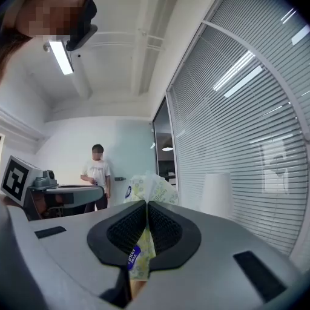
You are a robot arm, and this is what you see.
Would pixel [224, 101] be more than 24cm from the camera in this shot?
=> Yes.
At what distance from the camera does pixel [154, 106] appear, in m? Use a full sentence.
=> In camera coordinates, pixel [154, 106] has a depth of 1.811m.
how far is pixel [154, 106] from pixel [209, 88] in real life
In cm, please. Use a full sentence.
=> The distance of pixel [209, 88] from pixel [154, 106] is about 140.3cm.
